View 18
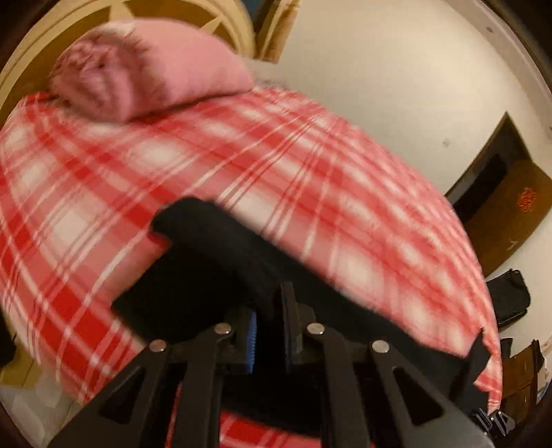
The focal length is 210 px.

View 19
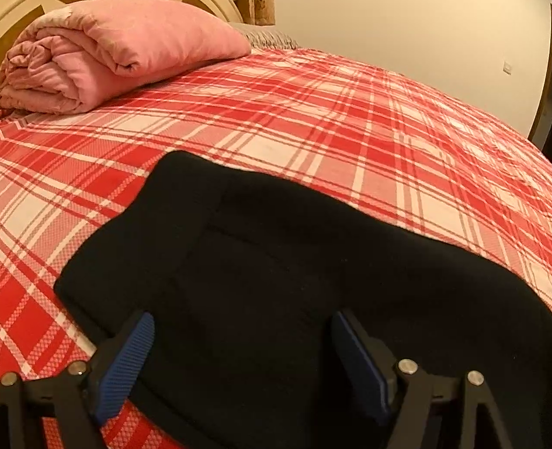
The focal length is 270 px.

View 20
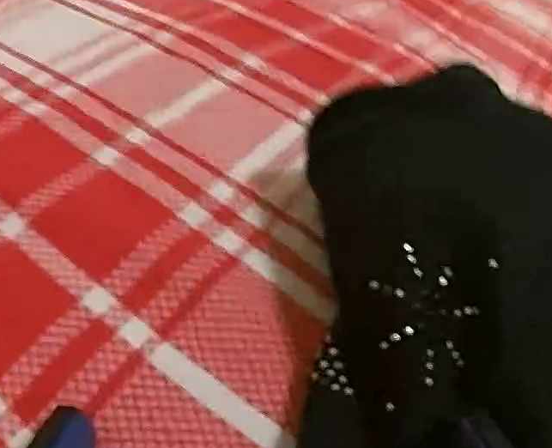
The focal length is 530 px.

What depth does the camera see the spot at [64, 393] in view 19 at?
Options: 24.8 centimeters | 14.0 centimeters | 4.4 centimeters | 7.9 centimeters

4.4 centimeters

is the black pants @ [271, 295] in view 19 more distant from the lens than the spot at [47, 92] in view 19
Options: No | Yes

No

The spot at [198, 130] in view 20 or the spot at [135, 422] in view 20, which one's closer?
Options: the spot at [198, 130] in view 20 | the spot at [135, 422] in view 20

the spot at [135, 422] in view 20

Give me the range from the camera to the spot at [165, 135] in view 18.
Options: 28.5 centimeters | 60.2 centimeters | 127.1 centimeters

28.5 centimeters

